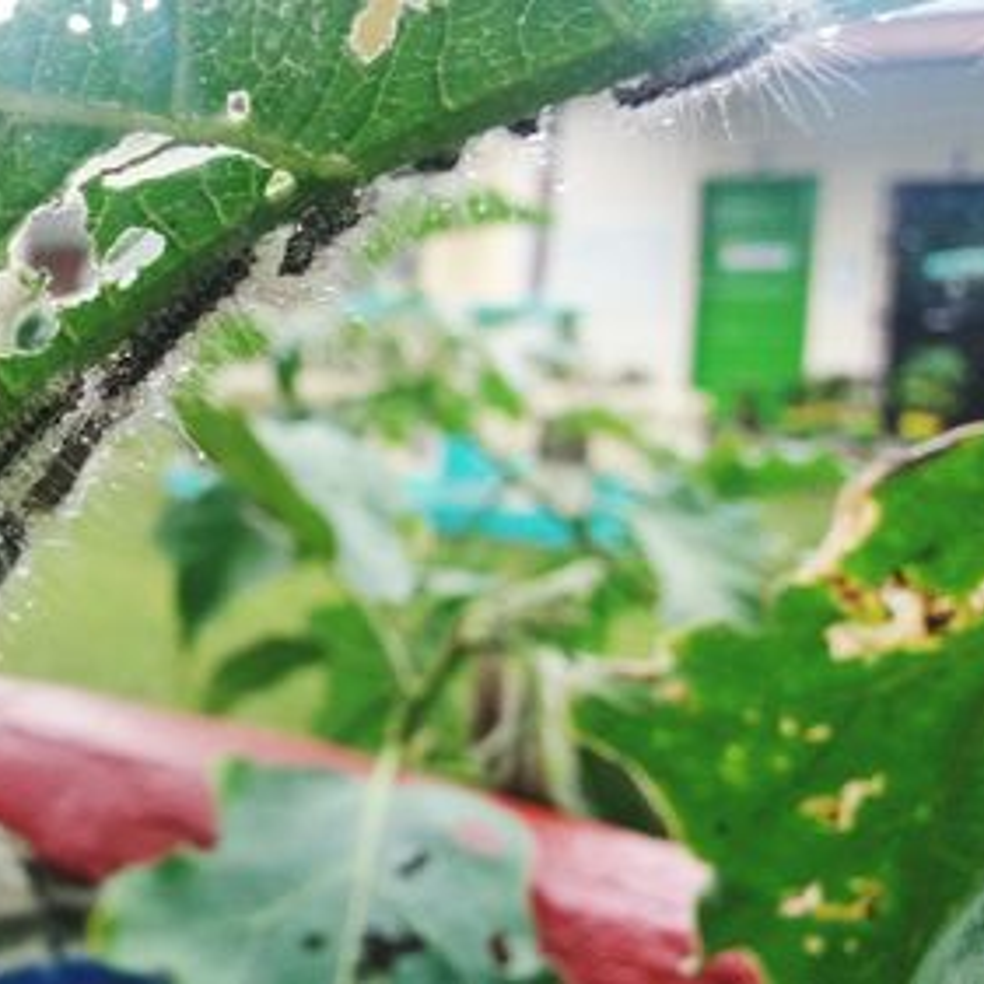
The green leaf seen at (348,502) is at a depth of 26.8 inches.
